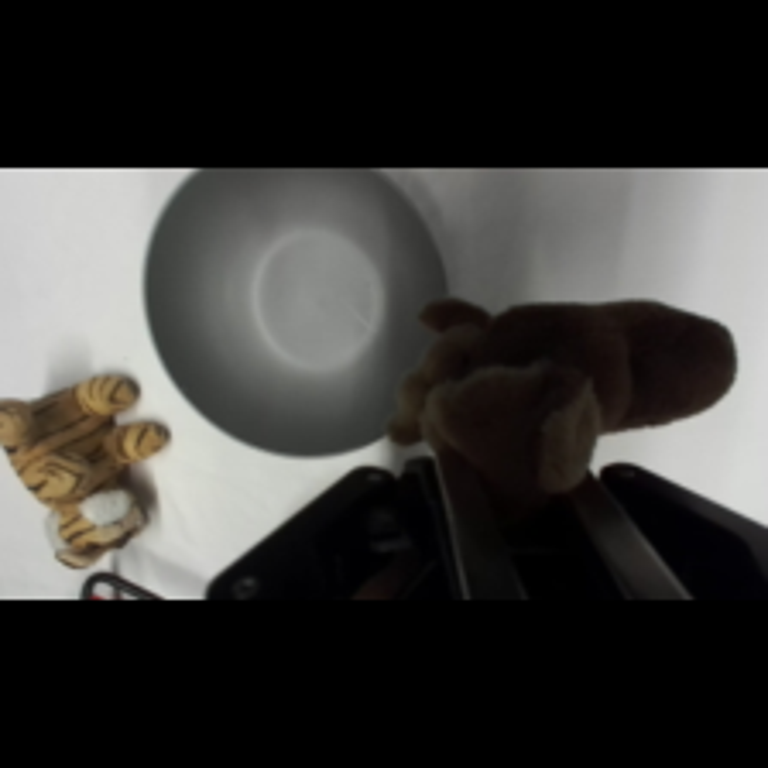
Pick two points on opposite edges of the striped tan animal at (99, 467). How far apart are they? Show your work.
Physical size ~ 12.3 cm
Opposite edges: (61, 389), (133, 537)
Apparent size = sqrt((133 - 61)**2 + (537 - 389)**2) = 165 px
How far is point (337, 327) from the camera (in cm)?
28.8
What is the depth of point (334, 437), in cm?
25.6
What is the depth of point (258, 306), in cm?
29.0
